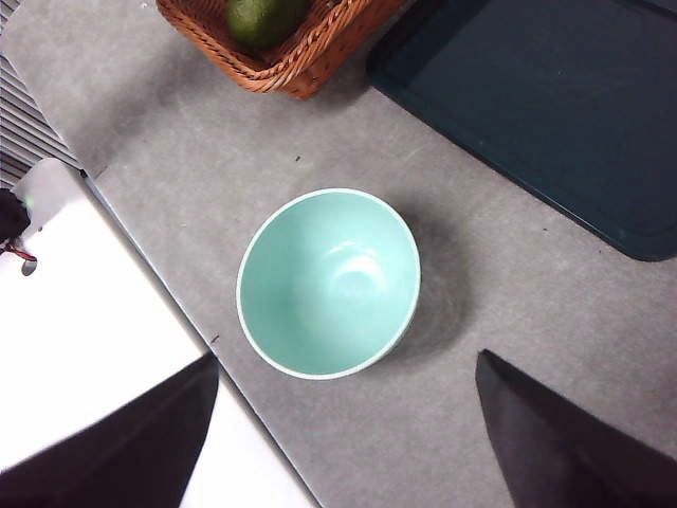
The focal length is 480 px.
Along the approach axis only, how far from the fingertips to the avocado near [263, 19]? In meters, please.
0.355
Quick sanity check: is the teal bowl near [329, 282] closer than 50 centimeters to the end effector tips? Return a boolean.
True
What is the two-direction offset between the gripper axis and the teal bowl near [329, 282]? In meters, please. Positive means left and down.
+0.013, +0.076
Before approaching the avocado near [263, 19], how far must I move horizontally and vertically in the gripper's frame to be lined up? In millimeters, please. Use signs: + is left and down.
+72, -110
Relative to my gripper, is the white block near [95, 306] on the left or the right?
left
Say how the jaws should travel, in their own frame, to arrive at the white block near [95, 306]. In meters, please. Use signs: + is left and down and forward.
+0.220, +0.124, +0.271
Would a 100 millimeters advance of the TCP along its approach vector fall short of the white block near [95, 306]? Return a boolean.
True
